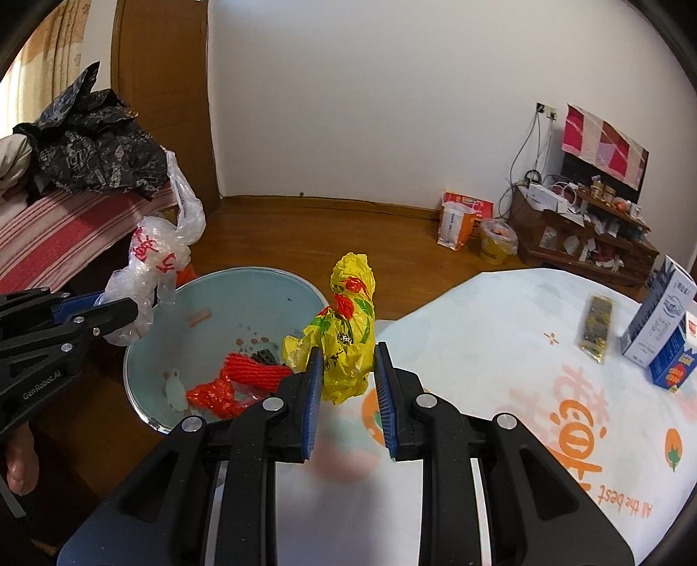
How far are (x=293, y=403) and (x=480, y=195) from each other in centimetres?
202.5

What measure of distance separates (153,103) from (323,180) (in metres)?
1.404

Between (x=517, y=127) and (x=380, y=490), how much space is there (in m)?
2.042

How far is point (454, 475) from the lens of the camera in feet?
0.154

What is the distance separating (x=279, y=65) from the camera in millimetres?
1389

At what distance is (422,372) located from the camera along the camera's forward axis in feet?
0.616

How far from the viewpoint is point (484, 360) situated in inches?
7.66

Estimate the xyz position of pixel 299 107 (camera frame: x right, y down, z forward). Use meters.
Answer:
(-0.321, -1.269, 1.593)

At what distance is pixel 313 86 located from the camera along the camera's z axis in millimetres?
1479

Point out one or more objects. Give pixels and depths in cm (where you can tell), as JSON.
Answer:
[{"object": "red netting", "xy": [248, 375], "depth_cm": 31.6}, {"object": "dark flat packet", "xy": [598, 328]}, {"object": "crumpled yellow bag", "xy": [349, 331], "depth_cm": 13.9}, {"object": "table", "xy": [501, 392], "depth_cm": 17.0}]

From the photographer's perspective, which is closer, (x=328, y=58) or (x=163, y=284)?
(x=163, y=284)

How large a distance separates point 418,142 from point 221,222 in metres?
1.551

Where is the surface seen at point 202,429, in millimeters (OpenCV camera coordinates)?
(-42, 42, 62)

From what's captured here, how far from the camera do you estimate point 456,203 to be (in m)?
1.532

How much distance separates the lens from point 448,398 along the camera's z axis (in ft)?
0.554

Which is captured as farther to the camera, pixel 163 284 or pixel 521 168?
pixel 521 168

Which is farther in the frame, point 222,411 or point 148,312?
point 222,411

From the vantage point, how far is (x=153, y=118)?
1.115 m
